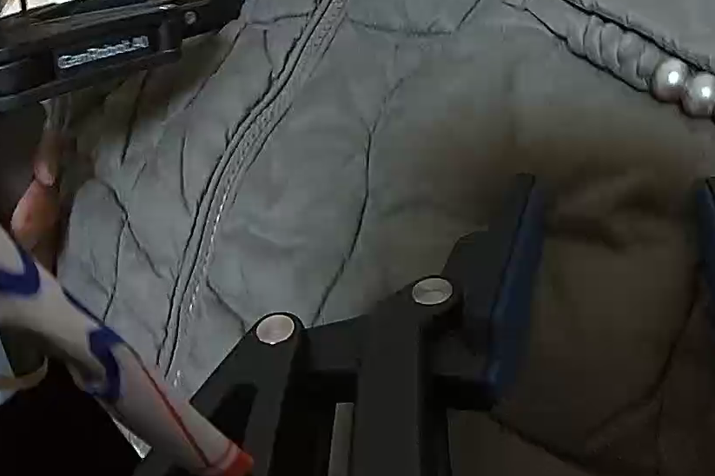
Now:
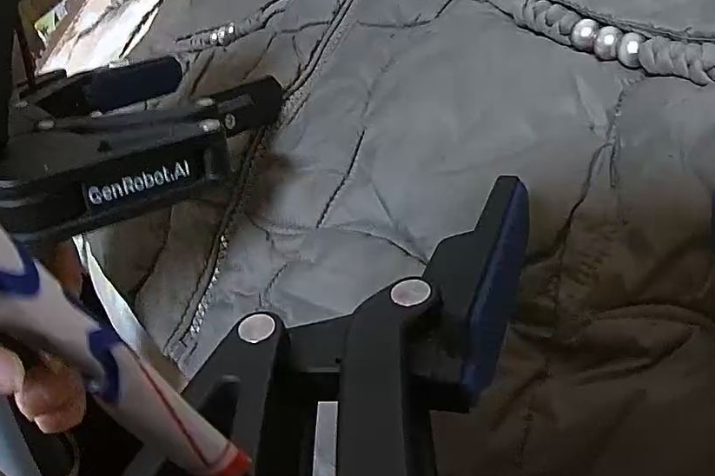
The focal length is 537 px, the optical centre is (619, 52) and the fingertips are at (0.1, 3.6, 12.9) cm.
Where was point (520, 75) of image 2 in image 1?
[584, 125]
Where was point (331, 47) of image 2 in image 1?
[311, 50]
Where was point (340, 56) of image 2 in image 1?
[325, 67]
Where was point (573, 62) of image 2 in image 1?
[656, 115]
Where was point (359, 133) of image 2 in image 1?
[361, 199]
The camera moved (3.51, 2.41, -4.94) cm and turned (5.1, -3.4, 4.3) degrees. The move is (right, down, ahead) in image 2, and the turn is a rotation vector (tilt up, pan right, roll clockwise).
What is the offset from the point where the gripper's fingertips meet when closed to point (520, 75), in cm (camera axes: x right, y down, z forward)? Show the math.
In image 1: (584, 125)
Lens distortion: small
Without the rotation = (584, 125) rotated by (-5.1, 3.4, -4.3) degrees = (623, 175)
Parallax in x = 623 - 520 = 103 px
Pixels from centre = 623 - 619 = 4 px
Depth = (focal length * move right - pixels from centre * move ahead) / parallax = (537 * 3.51 - 4 * (-4.94)) / 103 = (1884.87 - (-19.76)) / 103 = 1904.63 / 103 = 18.5 cm
Right of the camera = (x - centre x) * depth / focal length = (520 - 619) * 18.5 / 537 = -3.4 cm
Down from the camera = (y - centre y) * depth / focal length = (75 - 52) * 18.5 / 537 = 0.8 cm
Offset = (right, down, depth) - fingertips = (-3.4, 0.8, 18.5) - (0.1, 3.6, 12.9) = (-3.5, -2.8, 5.6) cm
If I closed now, would that point be between the fingertips? no
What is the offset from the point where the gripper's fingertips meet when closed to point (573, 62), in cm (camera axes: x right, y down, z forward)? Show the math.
In image 1: (656, 115)
Lens distortion: small
Without the rotation = (656, 115) rotated by (-5.1, 3.4, -4.3) degrees = (695, 160)
Parallax in x = 695 - 573 = 122 px
Pixels from centre = 695 - 619 = 76 px
Depth = (focal length * move right - pixels from centre * move ahead) / parallax = (537 * 3.51 - 76 * (-4.94)) / 122 = (1884.87 - (-375.44)) / 122 = 2260.31 / 122 = 18.5 cm
Right of the camera = (x - centre x) * depth / focal length = (573 - 619) * 18.5 / 537 = -1.6 cm
Down from the camera = (y - centre y) * depth / focal length = (62 - 52) * 18.5 / 537 = 0.3 cm
Offset = (right, down, depth) - fingertips = (-1.6, 0.3, 18.5) - (0.1, 3.6, 12.9) = (-1.7, -3.3, 5.6) cm
If I closed now, would that point be between the fingertips? no
